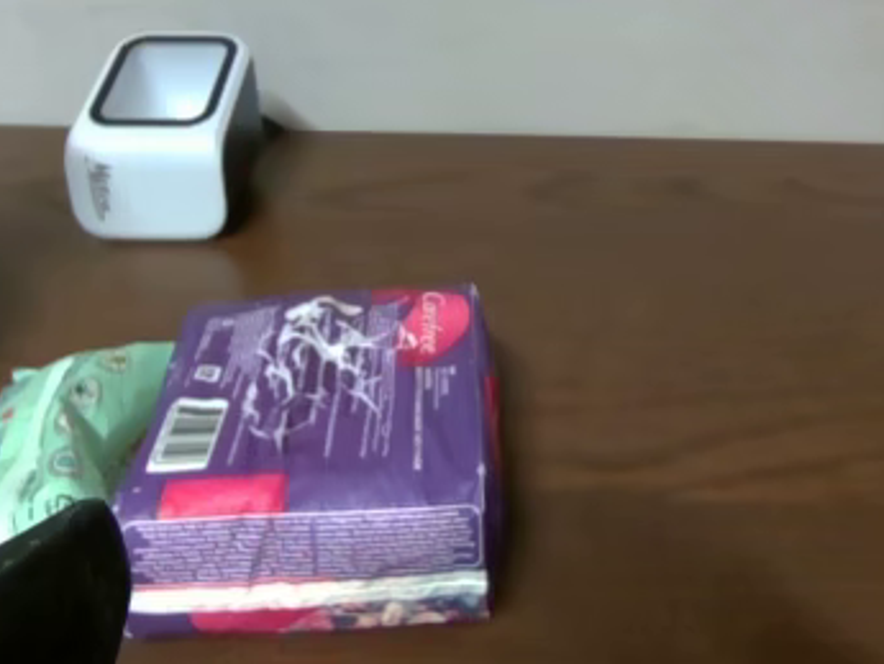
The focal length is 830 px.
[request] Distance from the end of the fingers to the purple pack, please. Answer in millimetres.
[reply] 167
